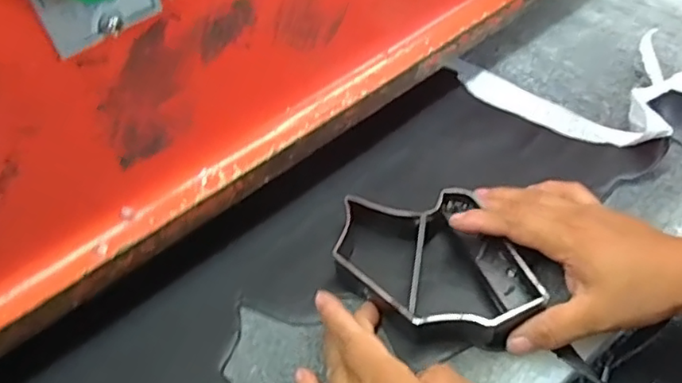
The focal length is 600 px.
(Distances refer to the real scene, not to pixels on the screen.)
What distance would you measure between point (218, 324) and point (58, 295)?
0.106 meters

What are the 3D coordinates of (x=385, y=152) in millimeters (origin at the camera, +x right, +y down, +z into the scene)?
(39, -34, 519)

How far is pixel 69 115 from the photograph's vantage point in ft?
1.101

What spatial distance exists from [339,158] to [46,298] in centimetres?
25.0

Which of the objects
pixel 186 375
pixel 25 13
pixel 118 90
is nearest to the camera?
pixel 25 13

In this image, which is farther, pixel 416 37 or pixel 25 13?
pixel 416 37

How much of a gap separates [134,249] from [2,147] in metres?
0.107

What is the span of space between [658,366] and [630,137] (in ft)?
0.582

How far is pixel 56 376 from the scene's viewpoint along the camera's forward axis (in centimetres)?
39.9

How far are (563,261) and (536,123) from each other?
171mm

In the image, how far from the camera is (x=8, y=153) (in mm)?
326

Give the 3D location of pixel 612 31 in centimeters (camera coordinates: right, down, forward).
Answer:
(26.7, -15.8, 58.8)

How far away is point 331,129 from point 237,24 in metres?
0.119

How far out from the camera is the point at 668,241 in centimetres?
37.5

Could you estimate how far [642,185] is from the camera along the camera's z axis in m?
0.474

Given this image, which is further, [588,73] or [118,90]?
[588,73]

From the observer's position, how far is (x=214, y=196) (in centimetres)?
41.7

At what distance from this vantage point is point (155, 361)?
1.329 feet

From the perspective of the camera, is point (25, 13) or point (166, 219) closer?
point (25, 13)

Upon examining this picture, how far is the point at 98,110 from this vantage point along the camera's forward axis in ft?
1.131

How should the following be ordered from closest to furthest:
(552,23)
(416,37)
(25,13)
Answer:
(25,13) → (416,37) → (552,23)

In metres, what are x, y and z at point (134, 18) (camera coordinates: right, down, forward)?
(-0.112, -0.094, 0.324)

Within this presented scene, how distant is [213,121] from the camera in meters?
0.406
